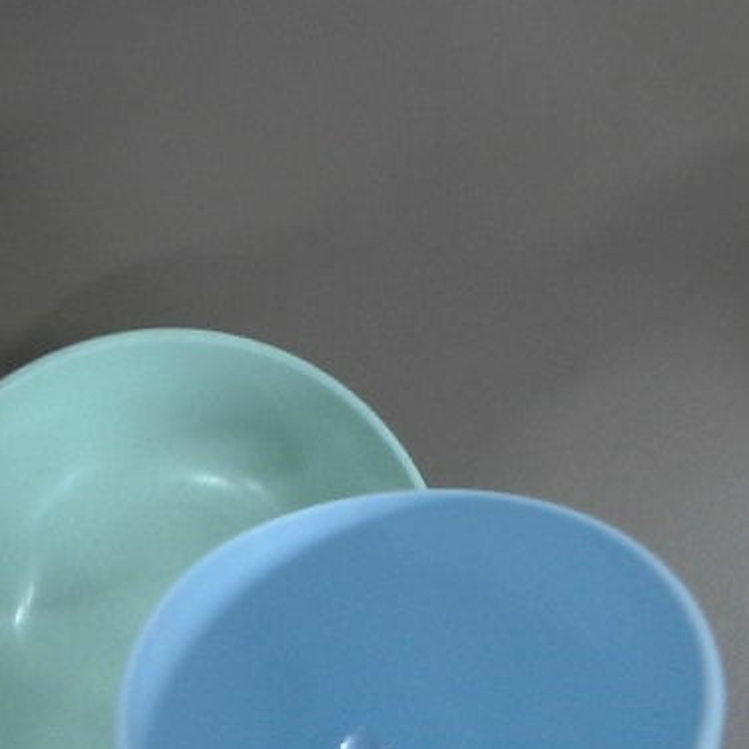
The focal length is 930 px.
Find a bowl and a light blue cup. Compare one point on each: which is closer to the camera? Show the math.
Bowl: at (34, 534), depth ≈ 25.8 cm
Light blue cup: at (467, 632), depth ≈ 17.6 cm
Comparison: 17.6 < 25.8
Closer to the camera: light blue cup
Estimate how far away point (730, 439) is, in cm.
31.9
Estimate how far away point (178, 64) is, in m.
0.320
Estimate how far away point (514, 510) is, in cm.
17.6
